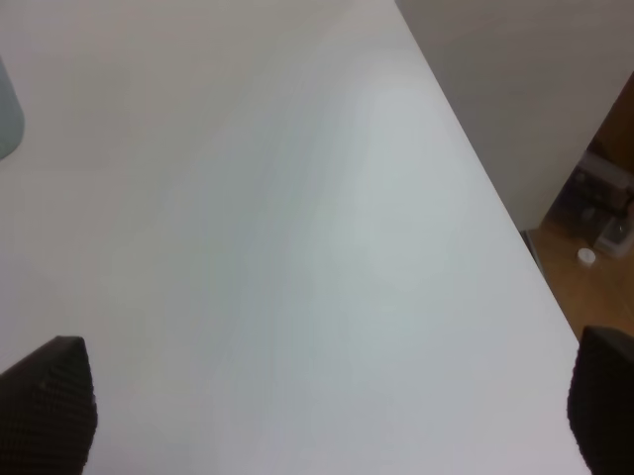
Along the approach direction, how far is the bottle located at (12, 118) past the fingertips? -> The bottle located at (12, 118) is 35.9 cm ahead.
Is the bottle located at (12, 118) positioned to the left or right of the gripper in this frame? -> Should be left.
